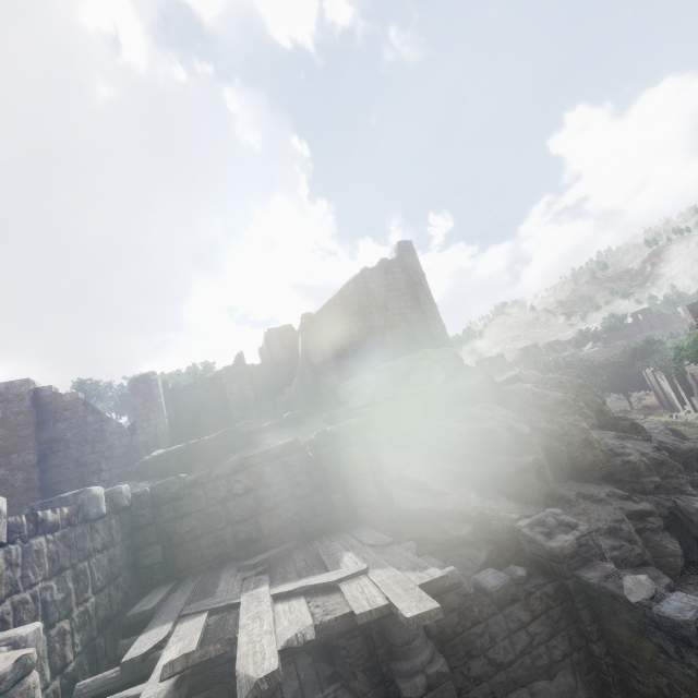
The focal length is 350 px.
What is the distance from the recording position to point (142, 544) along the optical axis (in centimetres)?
644

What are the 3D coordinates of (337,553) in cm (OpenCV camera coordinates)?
(-18, 320, 547)

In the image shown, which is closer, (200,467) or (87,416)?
(200,467)

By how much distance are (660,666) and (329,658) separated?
6.87 metres

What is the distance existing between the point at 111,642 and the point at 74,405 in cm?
1634

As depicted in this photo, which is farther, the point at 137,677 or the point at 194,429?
the point at 194,429

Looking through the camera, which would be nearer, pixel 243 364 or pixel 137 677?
pixel 137 677

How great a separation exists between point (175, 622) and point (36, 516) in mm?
2135

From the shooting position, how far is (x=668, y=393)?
5141 cm

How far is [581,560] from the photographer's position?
8.36 metres

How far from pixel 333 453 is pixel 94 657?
4685mm

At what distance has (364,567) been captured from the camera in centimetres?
459

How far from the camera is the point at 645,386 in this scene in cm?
6306

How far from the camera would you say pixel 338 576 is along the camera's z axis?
4500 millimetres

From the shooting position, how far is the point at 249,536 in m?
7.11

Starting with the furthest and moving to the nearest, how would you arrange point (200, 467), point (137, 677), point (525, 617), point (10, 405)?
point (10, 405)
point (200, 467)
point (525, 617)
point (137, 677)

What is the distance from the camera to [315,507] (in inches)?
298

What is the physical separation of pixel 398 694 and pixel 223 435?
1190 centimetres

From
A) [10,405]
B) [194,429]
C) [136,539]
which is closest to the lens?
[136,539]

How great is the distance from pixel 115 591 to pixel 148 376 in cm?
1531

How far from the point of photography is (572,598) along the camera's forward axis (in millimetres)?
8164

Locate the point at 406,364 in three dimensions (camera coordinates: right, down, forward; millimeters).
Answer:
(3192, 881, 19453)

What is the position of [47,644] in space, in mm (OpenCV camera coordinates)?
(-3129, 3061, 3621)
